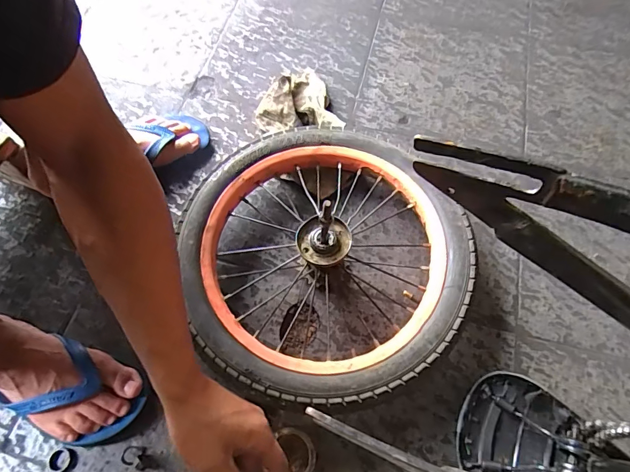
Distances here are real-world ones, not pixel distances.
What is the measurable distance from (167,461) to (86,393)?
0.12 m

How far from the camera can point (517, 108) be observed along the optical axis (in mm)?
713

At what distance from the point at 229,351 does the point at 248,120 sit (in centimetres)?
41.3

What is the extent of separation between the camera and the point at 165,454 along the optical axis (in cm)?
48.3

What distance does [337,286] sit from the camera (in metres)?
0.57

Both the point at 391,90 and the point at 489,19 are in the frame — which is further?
the point at 489,19

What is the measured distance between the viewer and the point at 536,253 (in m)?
0.22

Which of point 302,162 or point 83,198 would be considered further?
point 302,162

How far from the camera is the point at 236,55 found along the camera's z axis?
77.4 cm

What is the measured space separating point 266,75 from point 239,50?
0.09 meters

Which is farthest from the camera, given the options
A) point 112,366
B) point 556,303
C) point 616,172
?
point 616,172

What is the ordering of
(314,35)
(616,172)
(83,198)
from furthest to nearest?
1. (314,35)
2. (616,172)
3. (83,198)

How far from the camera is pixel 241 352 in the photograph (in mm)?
463

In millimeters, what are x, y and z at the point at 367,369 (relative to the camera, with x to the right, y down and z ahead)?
(60, 151, 456)

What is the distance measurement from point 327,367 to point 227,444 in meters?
0.15

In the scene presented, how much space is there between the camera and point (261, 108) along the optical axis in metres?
0.69

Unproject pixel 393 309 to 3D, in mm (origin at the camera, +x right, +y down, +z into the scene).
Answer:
(109, 102, 556)

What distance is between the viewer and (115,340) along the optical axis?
1.771 feet

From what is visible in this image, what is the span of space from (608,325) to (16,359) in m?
0.74

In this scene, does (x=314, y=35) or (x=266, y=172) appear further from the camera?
(x=314, y=35)

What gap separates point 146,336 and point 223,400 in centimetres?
9.4

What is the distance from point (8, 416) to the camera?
49.8 cm

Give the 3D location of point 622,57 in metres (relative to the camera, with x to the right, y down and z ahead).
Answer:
(0.585, -0.340, 0.764)
